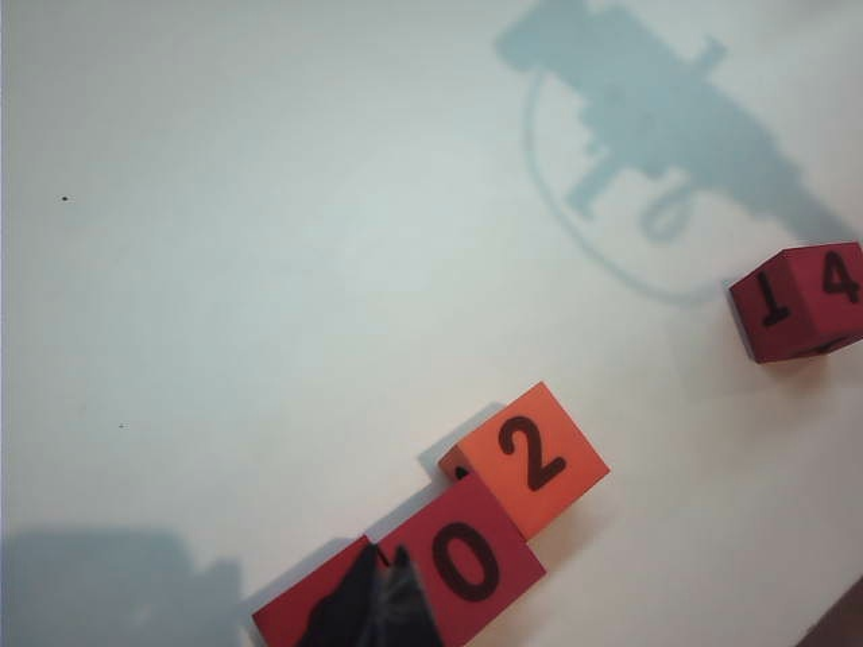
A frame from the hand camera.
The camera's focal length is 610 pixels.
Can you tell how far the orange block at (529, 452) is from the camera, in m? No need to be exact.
About 0.27 m.
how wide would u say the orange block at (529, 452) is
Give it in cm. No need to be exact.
About 5 cm.
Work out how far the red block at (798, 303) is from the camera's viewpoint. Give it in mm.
About 328 mm.
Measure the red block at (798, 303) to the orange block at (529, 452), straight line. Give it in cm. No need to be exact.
About 18 cm.
